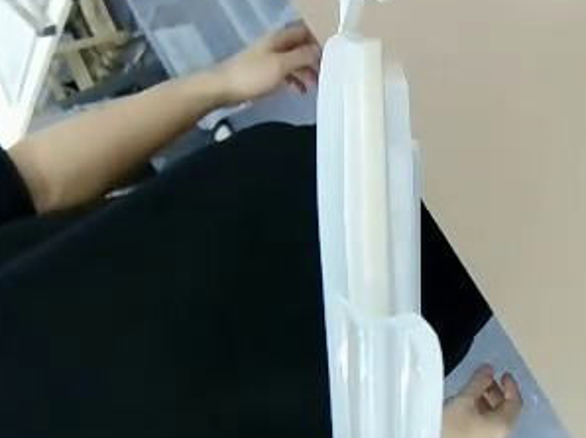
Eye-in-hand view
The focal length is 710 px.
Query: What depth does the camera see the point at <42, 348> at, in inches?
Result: Approx. 20.2 inches
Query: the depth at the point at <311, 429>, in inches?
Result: Approx. 23.6 inches
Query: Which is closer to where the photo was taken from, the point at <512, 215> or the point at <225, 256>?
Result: The point at <512, 215>
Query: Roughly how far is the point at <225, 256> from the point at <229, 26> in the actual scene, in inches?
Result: Approx. 56.2 inches
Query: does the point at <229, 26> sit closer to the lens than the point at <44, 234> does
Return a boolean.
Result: False
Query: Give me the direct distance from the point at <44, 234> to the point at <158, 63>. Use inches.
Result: Approx. 65.0 inches
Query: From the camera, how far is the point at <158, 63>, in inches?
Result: Approx. 84.5 inches
